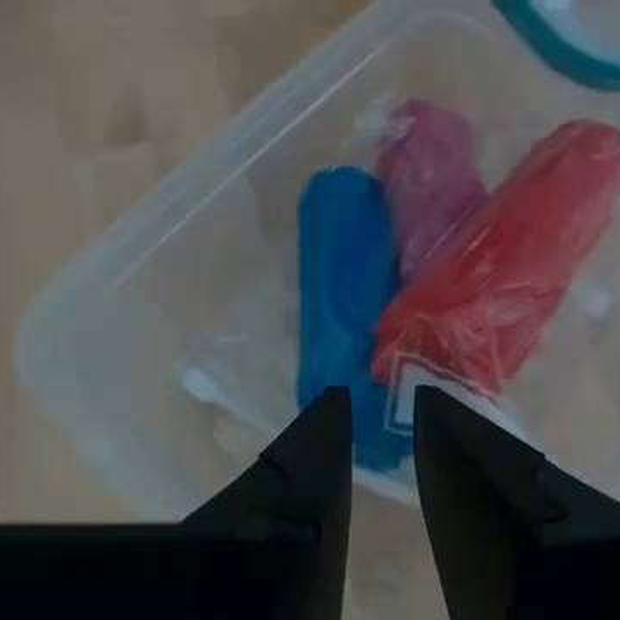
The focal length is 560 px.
After an up-down flip of the picture, where would the red roll at pixel x=514, y=259 sit relative to the bandage at pixel x=341, y=295: right or left? Answer: right
If the arm carries something sideways from the bandage at pixel x=341, y=295 to the red roll at pixel x=514, y=259, which direction does it move across the picture, right or left? Answer: right
